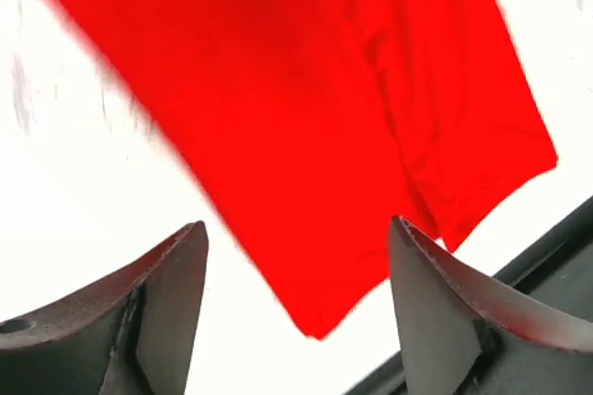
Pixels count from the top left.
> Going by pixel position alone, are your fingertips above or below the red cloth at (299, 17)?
below
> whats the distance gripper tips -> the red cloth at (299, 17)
roughly 18.7 centimetres
